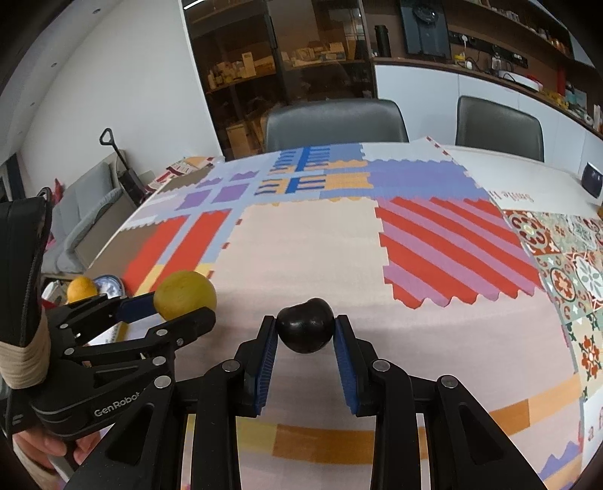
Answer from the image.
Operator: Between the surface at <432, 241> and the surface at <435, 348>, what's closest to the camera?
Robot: The surface at <435, 348>.
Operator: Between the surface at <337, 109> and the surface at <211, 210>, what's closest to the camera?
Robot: The surface at <211, 210>.
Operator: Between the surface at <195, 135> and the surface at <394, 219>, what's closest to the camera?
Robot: The surface at <394, 219>.
